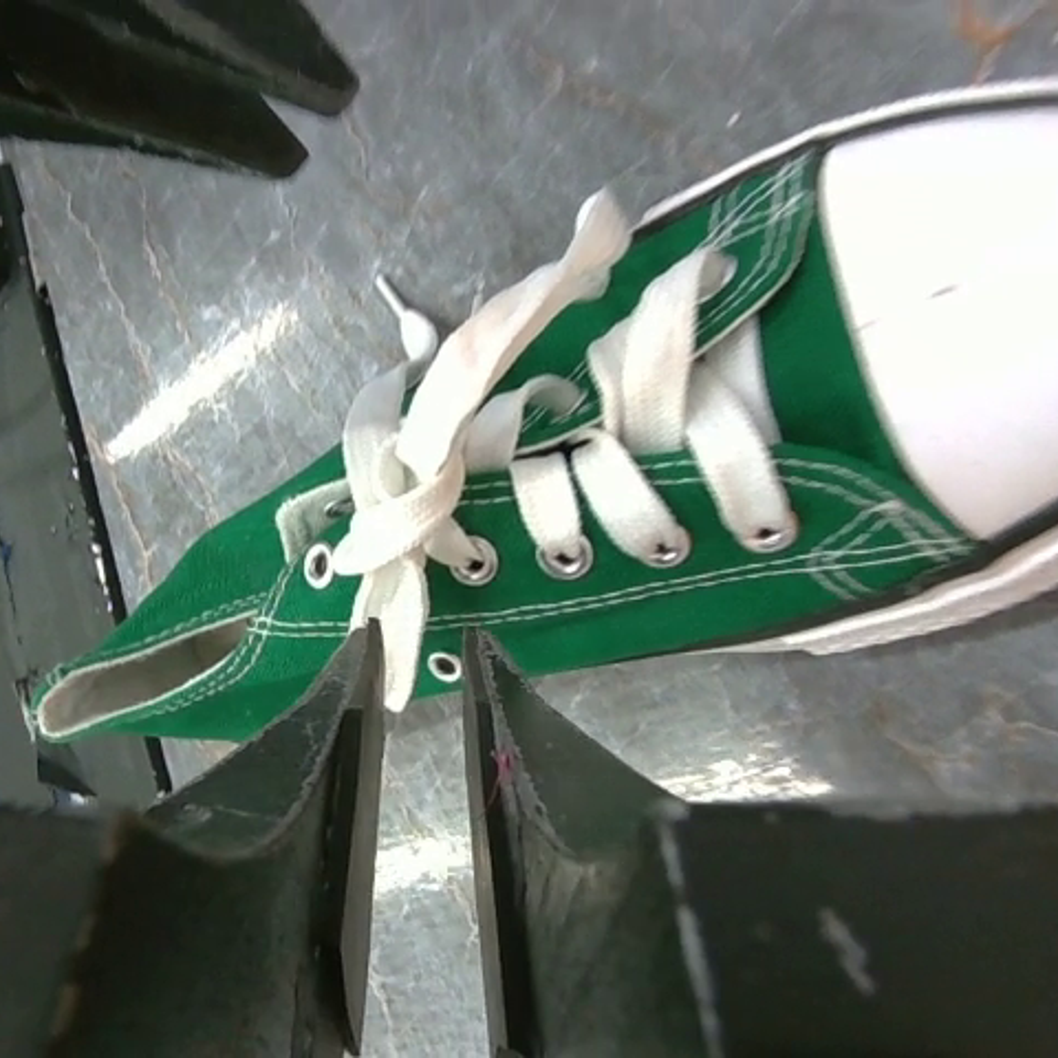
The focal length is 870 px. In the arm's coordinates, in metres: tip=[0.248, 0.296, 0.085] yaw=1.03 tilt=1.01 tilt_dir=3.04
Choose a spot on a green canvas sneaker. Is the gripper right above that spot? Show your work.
Green canvas sneaker: pixel (823, 408)
Going straight down, the gripper lands at: (595, 618)
Gap right in the image ≈ 0.060 m
Gap up in the image ≈ 0.040 m
Image right, in the arm's axes = (cos(yaw), sin(yaw)) = (cos(1.03), sin(1.03)) = (0.515, 0.857)
Image up, in the arm's axes = (-sin(yaw), cos(yaw)) = (-0.857, 0.515)
Move = gap right × image right + gap up × image up = 0.060 × (0.515, 0.857) + 0.040 × (-0.857, 0.515) = (-0.003, 0.072) m
Goal = tip + move = (0.248, 0.296) + (-0.003, 0.072) = (0.245, 0.368) m
Distance to move = √((-0.003)² + 0.072²) = 0.072 m
Lined up (within 0.02 m)? 0.072 ≥ 0.02, so no
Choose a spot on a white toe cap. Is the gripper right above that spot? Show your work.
White toe cap: pixel (984, 232)
Going straight down, the gripper lands at: (595, 618)
Gap right in the image ≈ 0.083 m
Gap up in the image ≈ 0.064 m
Image right, in the arm's axes = (cos(yaw), sin(yaw)) = (cos(1.03), sin(1.03)) = (0.515, 0.857)
Image up, in the arm's axes = (-sin(yaw), cos(yaw)) = (-0.857, 0.515)
Move = gap right × image right + gap up × image up = 0.083 × (0.515, 0.857) + 0.064 × (-0.857, 0.515) = (-0.012, 0.104) m
Goal = tip + move = (0.248, 0.296) + (-0.012, 0.104) = (0.236, 0.400) m
Distance to move = √((-0.012)² + 0.104²) = 0.105 m
Lined up (within 0.02 m)? 0.105 ≥ 0.02, so no
